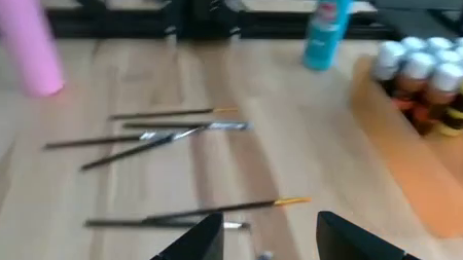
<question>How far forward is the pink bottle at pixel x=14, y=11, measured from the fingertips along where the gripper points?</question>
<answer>28.6 cm.</answer>
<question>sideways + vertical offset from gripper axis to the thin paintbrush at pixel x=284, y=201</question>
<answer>Right by 3.1 cm, down by 10.2 cm.</answer>
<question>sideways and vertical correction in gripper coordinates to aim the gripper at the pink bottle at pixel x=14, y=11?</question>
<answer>Left by 25.4 cm, up by 8.6 cm.</answer>
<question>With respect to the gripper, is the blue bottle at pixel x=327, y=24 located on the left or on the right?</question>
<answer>Right.</answer>
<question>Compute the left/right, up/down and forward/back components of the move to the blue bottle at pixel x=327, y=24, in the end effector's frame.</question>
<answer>Right by 10.9 cm, up by 7.9 cm, forward by 42.6 cm.</answer>
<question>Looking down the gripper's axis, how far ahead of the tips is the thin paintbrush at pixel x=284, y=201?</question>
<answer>21.8 cm.</answer>
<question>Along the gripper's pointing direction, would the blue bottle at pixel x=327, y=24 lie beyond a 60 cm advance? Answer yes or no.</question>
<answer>No.</answer>
